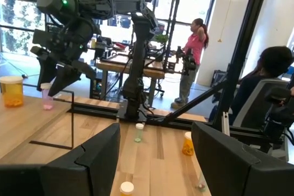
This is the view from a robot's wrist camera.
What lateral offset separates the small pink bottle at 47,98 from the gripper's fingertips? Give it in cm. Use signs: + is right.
-23.4
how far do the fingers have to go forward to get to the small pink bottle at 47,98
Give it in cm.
30.2
